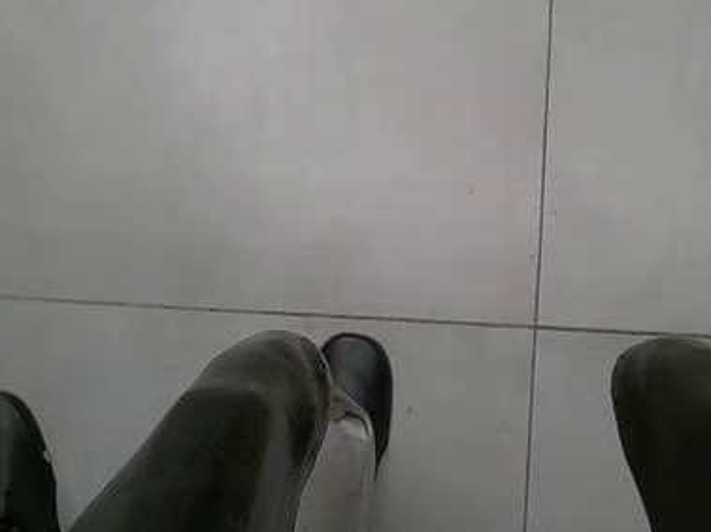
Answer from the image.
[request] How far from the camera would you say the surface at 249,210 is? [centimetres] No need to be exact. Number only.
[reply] 66
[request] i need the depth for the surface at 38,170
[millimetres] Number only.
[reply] 678
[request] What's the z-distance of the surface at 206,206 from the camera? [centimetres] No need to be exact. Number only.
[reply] 67
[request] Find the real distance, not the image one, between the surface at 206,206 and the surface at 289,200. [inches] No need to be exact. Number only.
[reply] 3
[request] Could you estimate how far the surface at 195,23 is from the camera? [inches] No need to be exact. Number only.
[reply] 26
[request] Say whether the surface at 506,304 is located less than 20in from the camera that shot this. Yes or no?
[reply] no
